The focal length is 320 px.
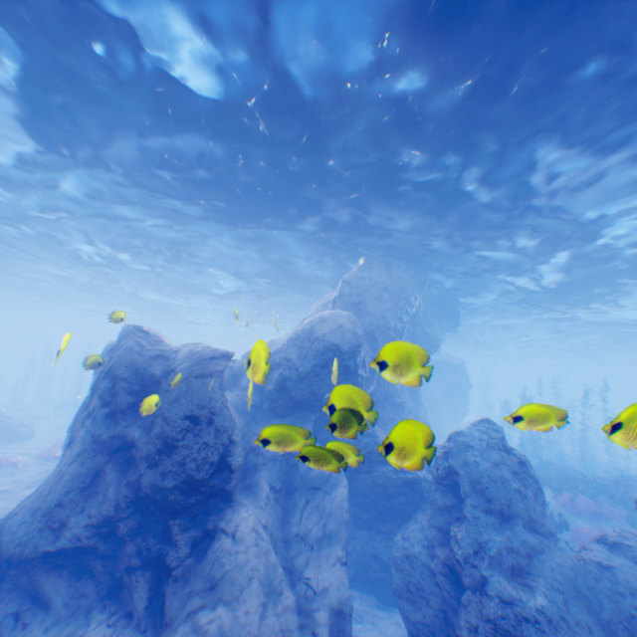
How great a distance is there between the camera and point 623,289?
18.5 meters

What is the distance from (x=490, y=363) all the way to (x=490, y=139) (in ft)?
204

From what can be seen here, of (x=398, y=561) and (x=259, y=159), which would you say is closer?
(x=398, y=561)

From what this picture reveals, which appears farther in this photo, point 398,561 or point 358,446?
point 358,446

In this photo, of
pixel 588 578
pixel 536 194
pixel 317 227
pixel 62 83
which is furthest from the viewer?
pixel 317 227

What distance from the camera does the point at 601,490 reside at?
52.1 feet

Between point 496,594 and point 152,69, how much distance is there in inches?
536

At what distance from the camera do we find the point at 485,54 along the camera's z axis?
6.62 meters

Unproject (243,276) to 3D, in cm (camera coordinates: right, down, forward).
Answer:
(-533, -300, 2259)

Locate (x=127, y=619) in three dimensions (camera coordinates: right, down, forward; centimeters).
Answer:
(-381, 601, 636)

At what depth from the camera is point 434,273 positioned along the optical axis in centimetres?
1873

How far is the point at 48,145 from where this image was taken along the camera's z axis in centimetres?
1073

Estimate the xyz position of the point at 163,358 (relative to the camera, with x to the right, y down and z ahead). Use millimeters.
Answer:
(-4062, 1058, 8359)

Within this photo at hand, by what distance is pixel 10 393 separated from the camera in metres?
49.2

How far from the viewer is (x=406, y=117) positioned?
8336mm

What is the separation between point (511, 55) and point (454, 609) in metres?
12.1

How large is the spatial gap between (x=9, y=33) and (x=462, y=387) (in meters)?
36.0

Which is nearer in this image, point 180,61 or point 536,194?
point 180,61

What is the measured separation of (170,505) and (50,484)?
10.7 feet

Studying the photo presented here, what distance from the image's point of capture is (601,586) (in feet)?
22.8

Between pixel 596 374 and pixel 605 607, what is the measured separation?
75.9m

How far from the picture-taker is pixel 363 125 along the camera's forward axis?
343 inches

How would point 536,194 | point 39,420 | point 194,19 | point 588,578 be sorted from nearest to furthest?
point 194,19 < point 588,578 < point 536,194 < point 39,420
